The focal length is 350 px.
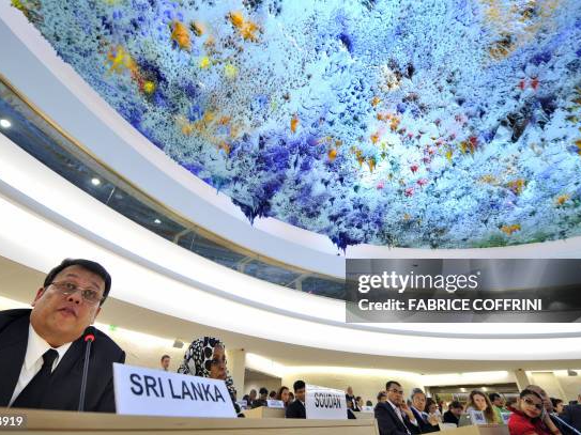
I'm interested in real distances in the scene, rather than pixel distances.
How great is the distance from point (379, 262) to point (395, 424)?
21.1ft

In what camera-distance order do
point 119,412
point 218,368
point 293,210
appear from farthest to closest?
point 293,210 > point 218,368 > point 119,412

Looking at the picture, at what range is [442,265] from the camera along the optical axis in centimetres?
969

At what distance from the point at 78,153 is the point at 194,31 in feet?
7.61

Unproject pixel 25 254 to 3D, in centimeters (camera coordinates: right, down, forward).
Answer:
(-314, 44, 406)

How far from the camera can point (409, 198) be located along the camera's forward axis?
750cm

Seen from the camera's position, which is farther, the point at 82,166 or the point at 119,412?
the point at 82,166

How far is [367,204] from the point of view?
7672 mm

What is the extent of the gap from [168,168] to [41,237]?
7.98 ft

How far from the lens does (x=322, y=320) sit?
28.0 ft

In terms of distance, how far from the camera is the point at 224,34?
472cm

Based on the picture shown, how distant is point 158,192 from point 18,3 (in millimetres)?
2993

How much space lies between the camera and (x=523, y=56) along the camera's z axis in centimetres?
509

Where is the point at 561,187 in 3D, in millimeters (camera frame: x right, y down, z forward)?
(5658, -625, 7294)

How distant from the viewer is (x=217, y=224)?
23.1 feet

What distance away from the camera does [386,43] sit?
497cm

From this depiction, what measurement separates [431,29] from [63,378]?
5563 mm

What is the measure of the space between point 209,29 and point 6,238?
3583mm

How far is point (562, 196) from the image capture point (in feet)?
24.6

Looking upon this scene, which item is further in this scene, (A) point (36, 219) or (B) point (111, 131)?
(B) point (111, 131)

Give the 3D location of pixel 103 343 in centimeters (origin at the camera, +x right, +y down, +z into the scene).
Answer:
(-67, 45, 122)

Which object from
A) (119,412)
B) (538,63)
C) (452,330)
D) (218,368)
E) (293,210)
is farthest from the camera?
(452,330)

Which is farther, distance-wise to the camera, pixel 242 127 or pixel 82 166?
pixel 242 127
